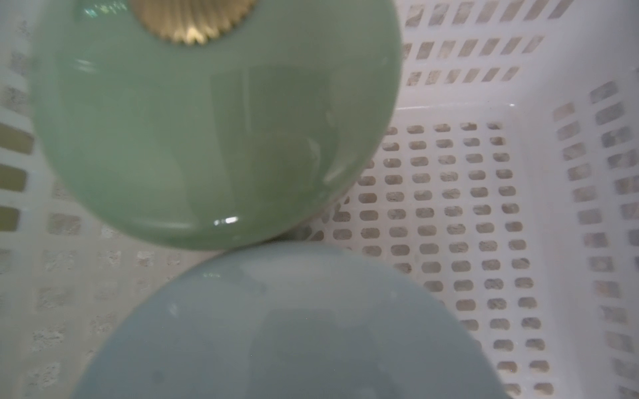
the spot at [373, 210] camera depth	4.8 inches.
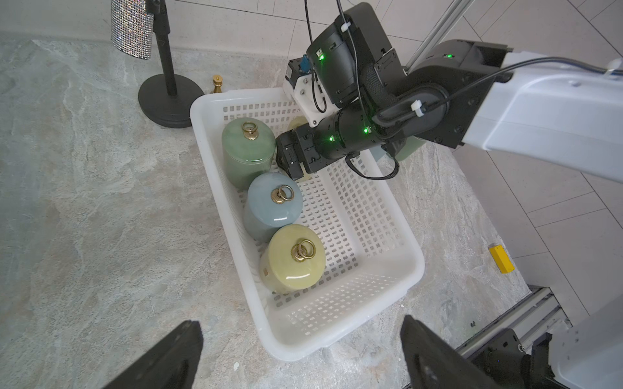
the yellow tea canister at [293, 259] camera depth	11.0 inches.
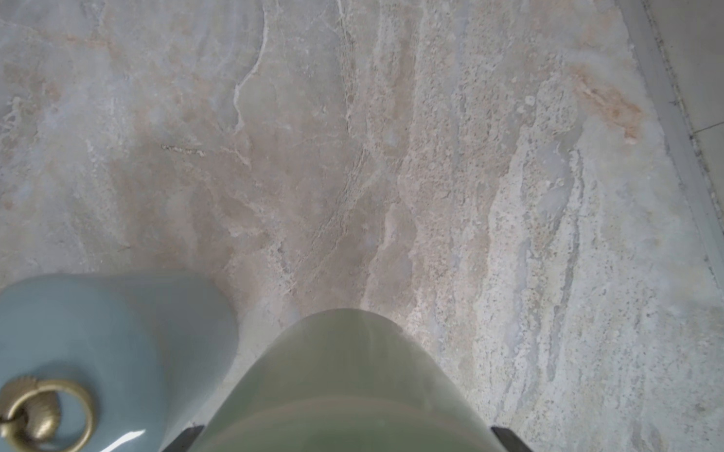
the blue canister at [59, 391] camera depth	4.0 inches.
